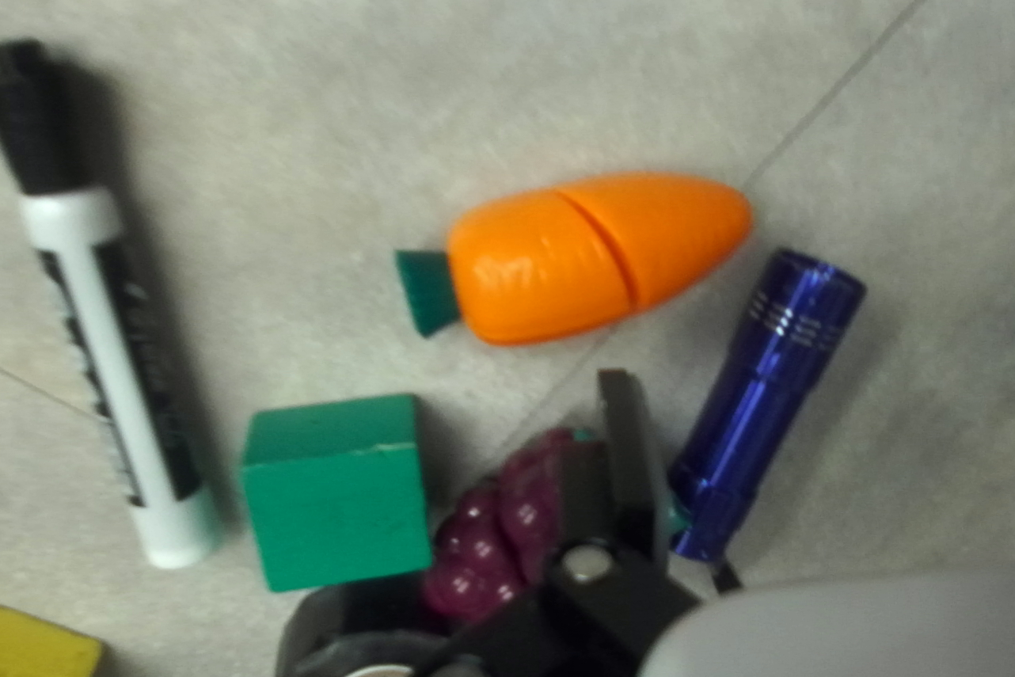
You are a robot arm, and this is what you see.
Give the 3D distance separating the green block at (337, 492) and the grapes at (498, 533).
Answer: 4 cm
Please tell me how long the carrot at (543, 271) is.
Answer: 8 cm
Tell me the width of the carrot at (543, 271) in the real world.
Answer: 3 cm
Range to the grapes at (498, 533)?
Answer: 21 cm
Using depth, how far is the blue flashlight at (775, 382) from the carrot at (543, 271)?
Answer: 7 cm
